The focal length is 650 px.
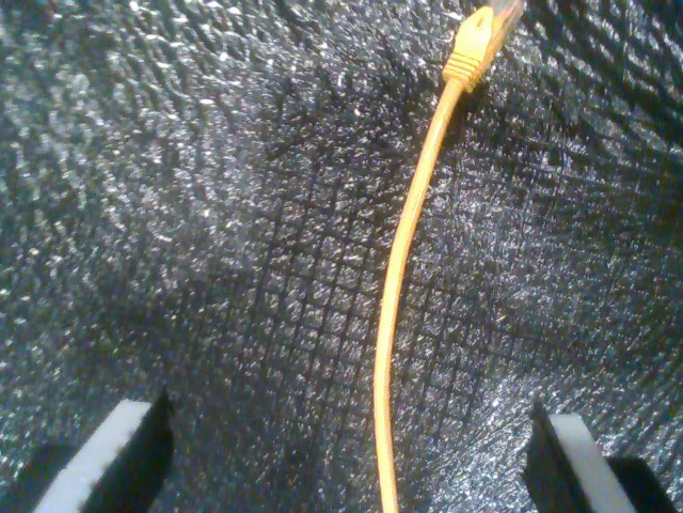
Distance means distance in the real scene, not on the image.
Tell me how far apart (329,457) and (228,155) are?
124 millimetres

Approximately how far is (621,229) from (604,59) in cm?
6.4

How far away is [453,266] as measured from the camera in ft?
0.825

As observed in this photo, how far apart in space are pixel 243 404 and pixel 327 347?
0.039 m

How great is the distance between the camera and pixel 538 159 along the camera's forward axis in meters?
0.249

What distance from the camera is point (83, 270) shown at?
0.256 metres

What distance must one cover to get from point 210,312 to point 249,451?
5.6cm

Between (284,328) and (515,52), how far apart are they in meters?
0.138

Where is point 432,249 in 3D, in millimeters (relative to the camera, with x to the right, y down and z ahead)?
(32, -2, 252)

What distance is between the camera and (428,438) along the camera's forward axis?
252mm

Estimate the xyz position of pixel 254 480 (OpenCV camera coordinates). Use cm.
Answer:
(-3.7, 8.8, 25.5)

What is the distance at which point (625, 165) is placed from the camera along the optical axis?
9.77 inches

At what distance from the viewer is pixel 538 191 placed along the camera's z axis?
0.249 m

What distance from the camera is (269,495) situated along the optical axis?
255 mm

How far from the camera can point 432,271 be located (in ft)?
0.826

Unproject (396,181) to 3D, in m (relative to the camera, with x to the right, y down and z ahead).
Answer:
(0.018, -0.028, 0.251)

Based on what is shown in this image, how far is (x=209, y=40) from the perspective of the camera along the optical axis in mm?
252

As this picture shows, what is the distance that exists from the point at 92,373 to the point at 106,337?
15 millimetres
